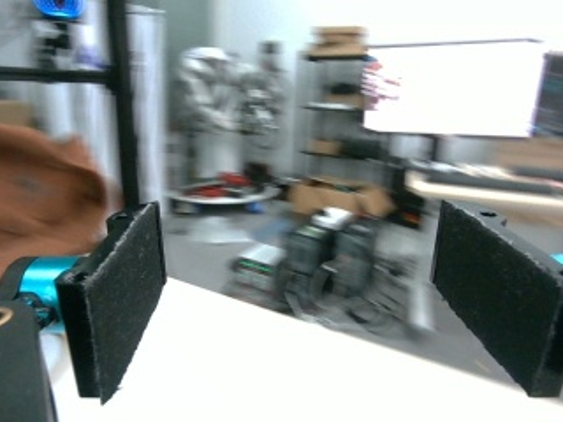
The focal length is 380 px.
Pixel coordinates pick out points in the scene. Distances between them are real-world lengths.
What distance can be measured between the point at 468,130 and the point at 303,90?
2.15 m

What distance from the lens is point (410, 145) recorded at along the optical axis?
3142 millimetres

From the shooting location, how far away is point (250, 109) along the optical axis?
126.00 inches

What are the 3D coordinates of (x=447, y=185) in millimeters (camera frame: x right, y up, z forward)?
(618, 95, 1464)

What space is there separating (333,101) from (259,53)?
89.1 centimetres

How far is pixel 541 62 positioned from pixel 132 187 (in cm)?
163.5

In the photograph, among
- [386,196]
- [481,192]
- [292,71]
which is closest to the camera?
[481,192]

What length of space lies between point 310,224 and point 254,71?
2.18 m

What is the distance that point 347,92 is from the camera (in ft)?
10.84

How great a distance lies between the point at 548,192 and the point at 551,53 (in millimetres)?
574

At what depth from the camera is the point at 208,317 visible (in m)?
0.55

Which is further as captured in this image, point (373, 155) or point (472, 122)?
point (373, 155)

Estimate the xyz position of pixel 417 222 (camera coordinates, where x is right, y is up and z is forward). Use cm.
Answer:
(99.7, -8.5, 287.7)

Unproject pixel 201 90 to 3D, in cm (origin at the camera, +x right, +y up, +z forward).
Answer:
(-60.2, 90.1, 282.6)

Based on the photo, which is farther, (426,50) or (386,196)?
(386,196)

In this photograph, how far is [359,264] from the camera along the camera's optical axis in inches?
70.52

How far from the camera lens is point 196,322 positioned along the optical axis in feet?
1.77

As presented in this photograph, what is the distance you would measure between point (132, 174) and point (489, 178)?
137.5cm

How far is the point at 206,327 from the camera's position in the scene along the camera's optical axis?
529mm

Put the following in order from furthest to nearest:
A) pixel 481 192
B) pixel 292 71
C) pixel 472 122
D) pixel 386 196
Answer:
pixel 292 71 > pixel 386 196 > pixel 472 122 > pixel 481 192

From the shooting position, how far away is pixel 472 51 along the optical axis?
154.9cm

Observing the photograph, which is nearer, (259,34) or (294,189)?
(294,189)

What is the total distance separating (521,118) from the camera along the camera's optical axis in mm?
1553
